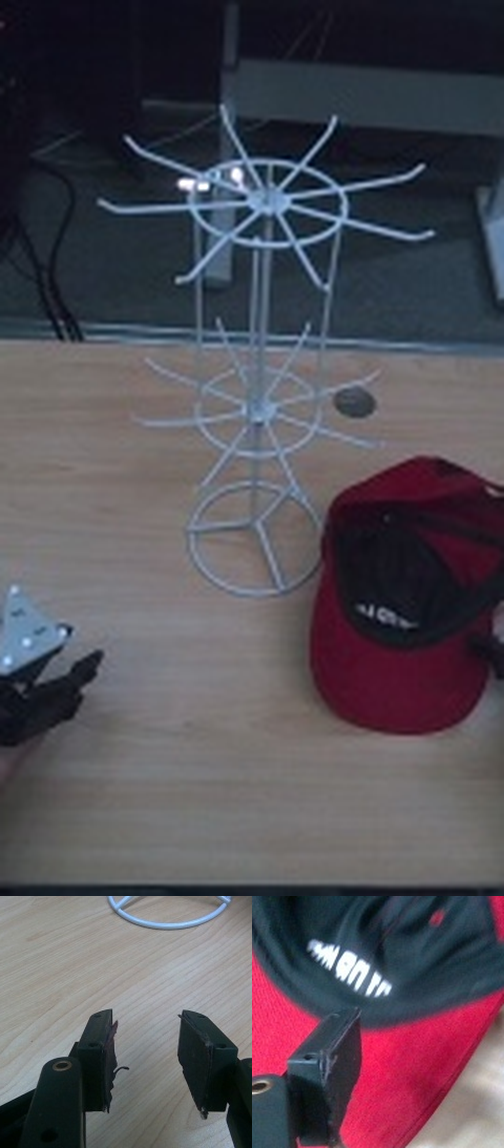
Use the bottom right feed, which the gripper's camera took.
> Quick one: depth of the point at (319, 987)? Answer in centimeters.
Close to 21 centimeters.
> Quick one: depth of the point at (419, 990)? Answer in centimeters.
Close to 18 centimeters.
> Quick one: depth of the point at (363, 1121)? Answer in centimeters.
Close to 17 centimeters.
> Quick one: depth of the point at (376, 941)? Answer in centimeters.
Close to 20 centimeters.
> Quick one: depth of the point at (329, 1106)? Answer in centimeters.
Close to 8 centimeters.
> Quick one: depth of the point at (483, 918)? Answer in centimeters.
Close to 18 centimeters.
